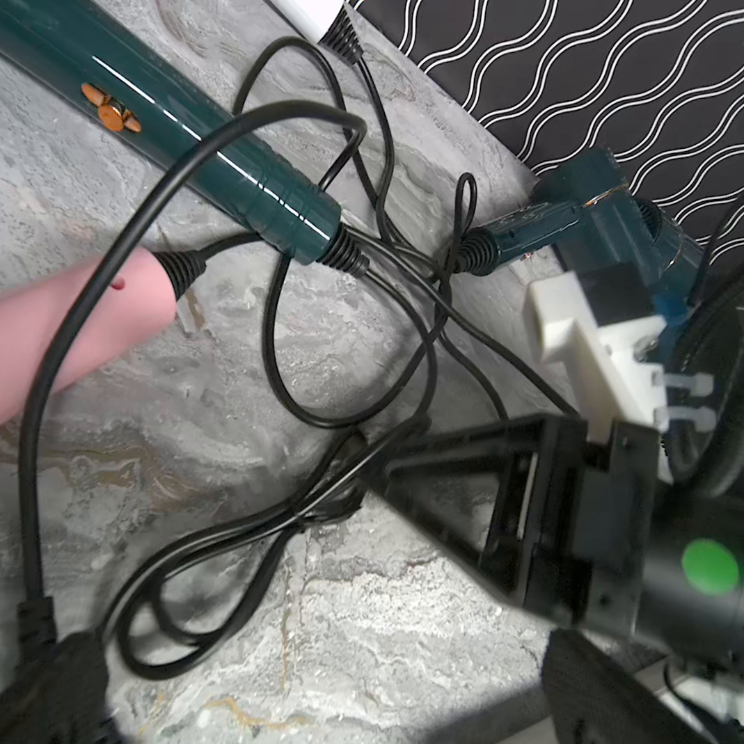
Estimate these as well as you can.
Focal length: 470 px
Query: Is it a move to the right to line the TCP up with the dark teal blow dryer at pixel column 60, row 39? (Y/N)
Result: N.
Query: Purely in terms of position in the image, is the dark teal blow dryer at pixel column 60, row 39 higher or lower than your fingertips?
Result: Higher.
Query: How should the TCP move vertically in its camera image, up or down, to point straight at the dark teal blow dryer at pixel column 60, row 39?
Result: Up.
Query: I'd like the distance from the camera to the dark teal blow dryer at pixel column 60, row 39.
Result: 0.164 m.
